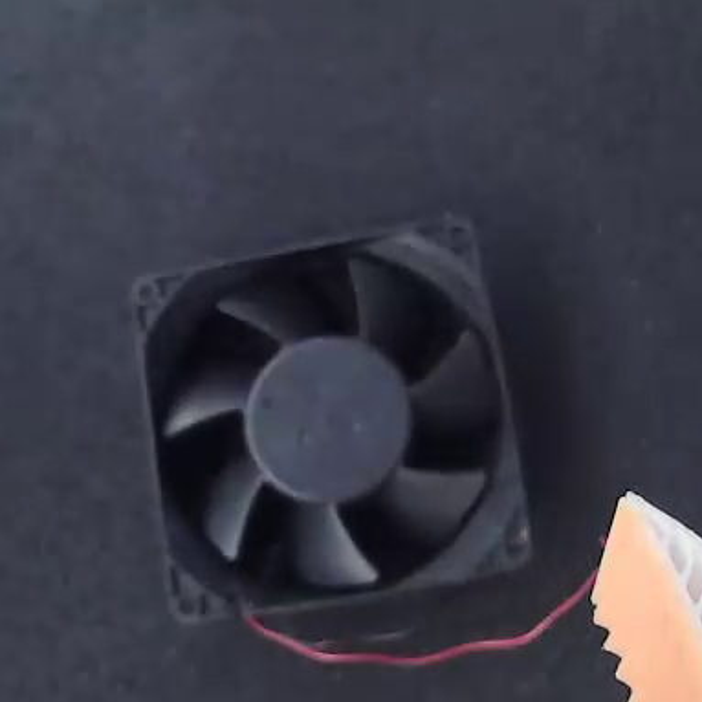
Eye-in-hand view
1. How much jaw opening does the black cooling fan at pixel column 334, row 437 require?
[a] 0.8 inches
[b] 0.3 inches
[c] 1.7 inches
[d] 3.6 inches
[d]
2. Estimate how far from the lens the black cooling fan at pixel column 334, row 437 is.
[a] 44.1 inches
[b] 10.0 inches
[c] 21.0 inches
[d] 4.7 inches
[b]
